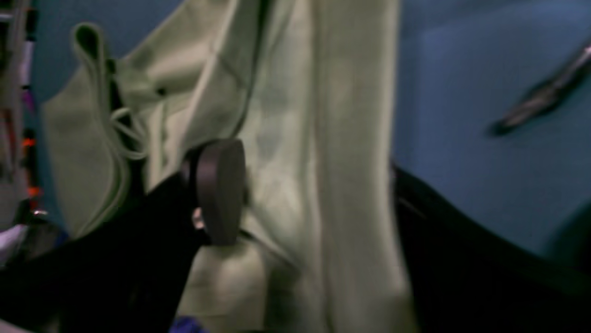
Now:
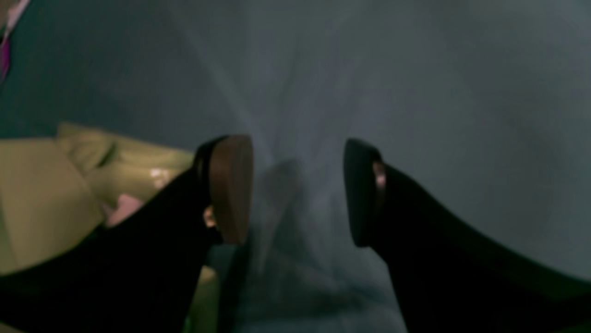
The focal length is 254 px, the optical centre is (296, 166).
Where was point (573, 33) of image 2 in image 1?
out of view
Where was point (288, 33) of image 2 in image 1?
out of view
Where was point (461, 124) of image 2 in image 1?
out of view
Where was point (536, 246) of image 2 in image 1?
out of view
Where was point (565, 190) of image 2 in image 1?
out of view
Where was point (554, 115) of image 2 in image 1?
out of view
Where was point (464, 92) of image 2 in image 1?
out of view
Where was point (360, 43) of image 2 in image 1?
out of view
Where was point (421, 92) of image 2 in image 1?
out of view
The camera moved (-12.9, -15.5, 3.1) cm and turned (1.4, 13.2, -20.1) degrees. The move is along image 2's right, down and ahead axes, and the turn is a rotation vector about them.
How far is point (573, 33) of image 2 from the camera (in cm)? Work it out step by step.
Match in image 1: out of view, so can't triangulate
Depth by eye: about 11.6 cm
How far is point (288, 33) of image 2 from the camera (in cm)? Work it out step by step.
Match in image 1: out of view, so can't triangulate
Depth by eye: about 17.1 cm
